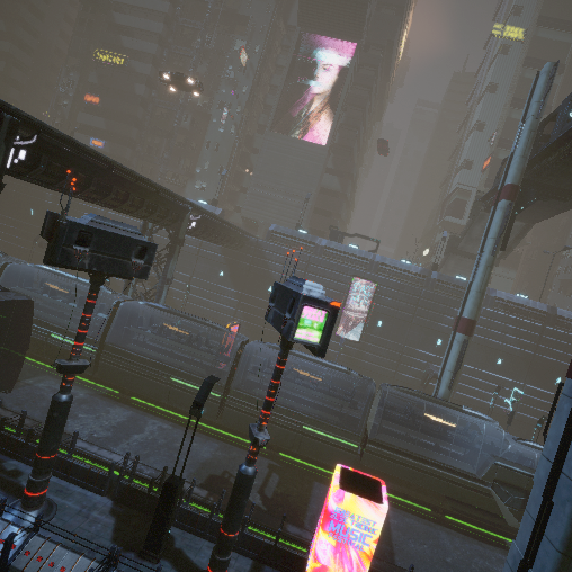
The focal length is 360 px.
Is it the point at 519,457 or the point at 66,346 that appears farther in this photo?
the point at 66,346

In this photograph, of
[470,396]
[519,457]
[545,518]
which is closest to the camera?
[545,518]

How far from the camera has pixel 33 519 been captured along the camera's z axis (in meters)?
11.7

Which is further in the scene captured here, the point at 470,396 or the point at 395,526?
the point at 470,396

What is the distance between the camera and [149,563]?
11.3m

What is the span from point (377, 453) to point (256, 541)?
9.29 meters

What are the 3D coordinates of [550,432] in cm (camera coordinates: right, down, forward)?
(828, 460, 1059)

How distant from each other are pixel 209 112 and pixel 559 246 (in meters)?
60.2

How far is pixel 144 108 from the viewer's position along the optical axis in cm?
5479

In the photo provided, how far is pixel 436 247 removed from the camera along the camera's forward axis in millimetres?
56130

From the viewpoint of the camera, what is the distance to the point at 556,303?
5435 cm

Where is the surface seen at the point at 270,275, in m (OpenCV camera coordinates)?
(-1.44, -1.13, 38.76)

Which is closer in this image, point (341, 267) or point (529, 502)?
point (529, 502)

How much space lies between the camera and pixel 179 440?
67.3 feet

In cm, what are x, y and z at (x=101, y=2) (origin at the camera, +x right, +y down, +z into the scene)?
(-2577, -4013, 5367)

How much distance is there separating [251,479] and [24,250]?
46.5 m

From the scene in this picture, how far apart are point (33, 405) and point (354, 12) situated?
54217mm

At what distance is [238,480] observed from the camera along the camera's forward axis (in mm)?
10428

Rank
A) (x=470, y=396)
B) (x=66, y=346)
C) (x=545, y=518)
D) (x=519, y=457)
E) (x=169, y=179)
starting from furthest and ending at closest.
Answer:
(x=169, y=179) → (x=470, y=396) → (x=66, y=346) → (x=519, y=457) → (x=545, y=518)

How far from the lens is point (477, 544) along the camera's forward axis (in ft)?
59.4

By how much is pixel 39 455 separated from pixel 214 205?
34.7 meters

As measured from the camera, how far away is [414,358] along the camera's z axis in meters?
35.6

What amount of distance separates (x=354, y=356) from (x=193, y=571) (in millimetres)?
27453
